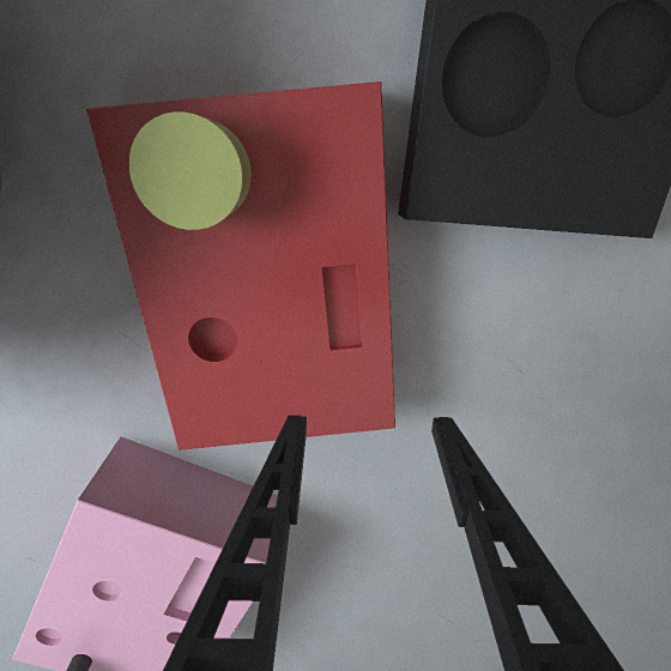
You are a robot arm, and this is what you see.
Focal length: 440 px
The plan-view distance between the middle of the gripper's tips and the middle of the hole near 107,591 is 170 mm.
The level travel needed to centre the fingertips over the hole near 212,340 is 60 mm.
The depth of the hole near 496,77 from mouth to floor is 6 mm.
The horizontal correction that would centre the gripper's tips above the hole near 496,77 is 118 mm.
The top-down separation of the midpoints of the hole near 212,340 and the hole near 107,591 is 140 mm.
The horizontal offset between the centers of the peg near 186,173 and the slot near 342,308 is 74 mm.
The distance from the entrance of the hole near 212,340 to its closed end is 8 mm.
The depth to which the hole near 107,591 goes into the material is 3 mm.
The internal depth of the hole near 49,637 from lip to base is 3 mm.
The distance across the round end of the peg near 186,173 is 35 mm.
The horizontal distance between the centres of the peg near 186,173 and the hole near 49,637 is 245 mm.
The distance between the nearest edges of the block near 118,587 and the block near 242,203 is 31 mm.
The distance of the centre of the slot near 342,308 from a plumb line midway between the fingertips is 20 mm.
